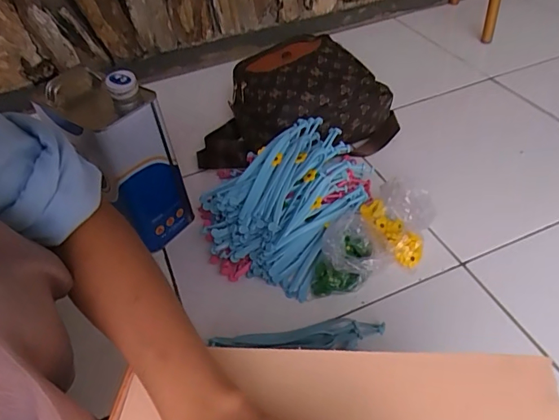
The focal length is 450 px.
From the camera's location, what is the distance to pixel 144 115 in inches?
23.42

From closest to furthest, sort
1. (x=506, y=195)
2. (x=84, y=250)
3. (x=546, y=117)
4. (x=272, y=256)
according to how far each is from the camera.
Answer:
(x=84, y=250) < (x=272, y=256) < (x=546, y=117) < (x=506, y=195)

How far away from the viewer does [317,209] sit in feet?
2.23

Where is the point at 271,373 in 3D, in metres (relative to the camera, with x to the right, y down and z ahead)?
(-0.006, 0.114, 0.312)

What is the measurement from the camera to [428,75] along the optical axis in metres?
1.20

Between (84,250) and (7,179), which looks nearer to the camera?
(7,179)

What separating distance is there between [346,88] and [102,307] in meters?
0.58

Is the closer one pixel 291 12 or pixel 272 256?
pixel 272 256

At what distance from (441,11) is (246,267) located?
0.95 m

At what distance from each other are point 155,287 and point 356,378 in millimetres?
149

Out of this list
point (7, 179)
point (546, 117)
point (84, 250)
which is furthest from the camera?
point (546, 117)

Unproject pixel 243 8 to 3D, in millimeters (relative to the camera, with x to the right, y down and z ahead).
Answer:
(-83, -474, 1048)

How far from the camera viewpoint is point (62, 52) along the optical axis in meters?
0.96

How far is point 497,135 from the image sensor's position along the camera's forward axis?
996 mm

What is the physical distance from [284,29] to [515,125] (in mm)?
590

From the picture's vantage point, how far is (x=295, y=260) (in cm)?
65.8

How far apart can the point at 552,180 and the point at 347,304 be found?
695mm

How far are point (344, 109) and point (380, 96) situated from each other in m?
0.07

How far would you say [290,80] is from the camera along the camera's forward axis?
0.77 meters

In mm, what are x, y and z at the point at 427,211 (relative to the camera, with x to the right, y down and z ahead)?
(223, 2, 670)

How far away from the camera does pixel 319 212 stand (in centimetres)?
67.5

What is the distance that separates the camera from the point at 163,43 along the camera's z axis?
3.387 ft
